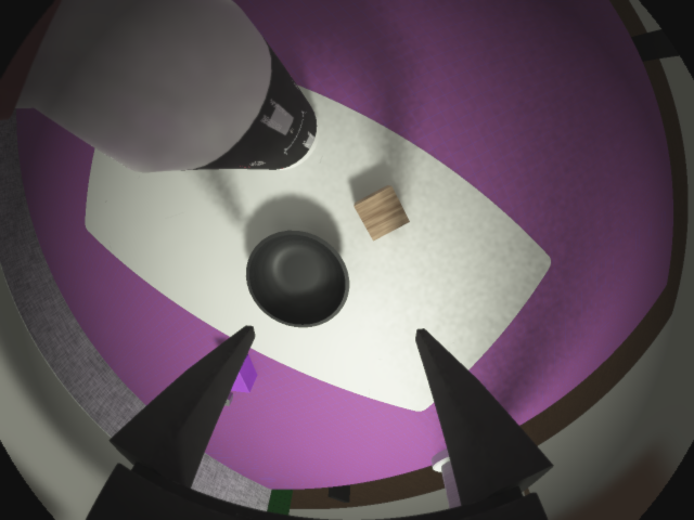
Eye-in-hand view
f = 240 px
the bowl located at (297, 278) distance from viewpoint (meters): 0.200
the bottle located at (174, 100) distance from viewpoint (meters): 0.034
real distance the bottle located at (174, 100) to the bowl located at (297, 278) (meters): 0.173
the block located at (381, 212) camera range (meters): 0.164
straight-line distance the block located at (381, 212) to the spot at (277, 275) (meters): 0.101
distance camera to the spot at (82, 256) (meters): 0.209
